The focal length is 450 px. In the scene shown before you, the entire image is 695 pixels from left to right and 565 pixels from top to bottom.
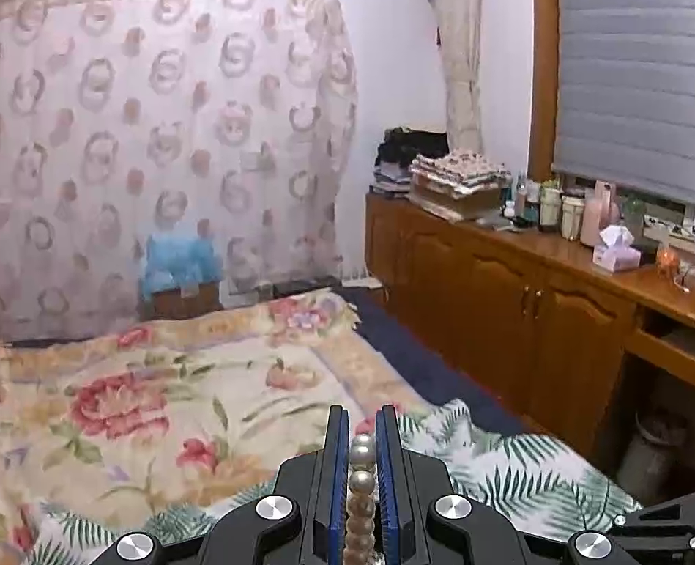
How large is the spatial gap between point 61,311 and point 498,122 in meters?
2.252

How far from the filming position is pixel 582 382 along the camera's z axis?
131.4 cm

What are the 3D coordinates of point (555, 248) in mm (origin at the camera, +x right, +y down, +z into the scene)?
(744, -131, 1497)

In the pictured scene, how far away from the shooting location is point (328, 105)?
2.094 metres

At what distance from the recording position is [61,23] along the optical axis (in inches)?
55.56

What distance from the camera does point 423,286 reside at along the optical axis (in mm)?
2052

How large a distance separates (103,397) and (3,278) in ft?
3.734

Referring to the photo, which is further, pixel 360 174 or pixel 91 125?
pixel 360 174

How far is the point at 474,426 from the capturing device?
3.083 ft

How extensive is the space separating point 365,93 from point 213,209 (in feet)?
3.145

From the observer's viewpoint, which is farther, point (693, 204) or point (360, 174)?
point (360, 174)

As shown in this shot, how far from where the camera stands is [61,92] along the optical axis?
1523mm

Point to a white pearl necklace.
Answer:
[361, 512]

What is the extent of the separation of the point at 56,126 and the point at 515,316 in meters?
2.022

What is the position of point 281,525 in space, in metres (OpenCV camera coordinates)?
(-0.012, 0.044, 0.073)

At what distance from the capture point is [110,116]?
167.2 centimetres

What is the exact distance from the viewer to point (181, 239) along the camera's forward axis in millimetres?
1987

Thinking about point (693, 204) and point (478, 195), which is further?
point (478, 195)
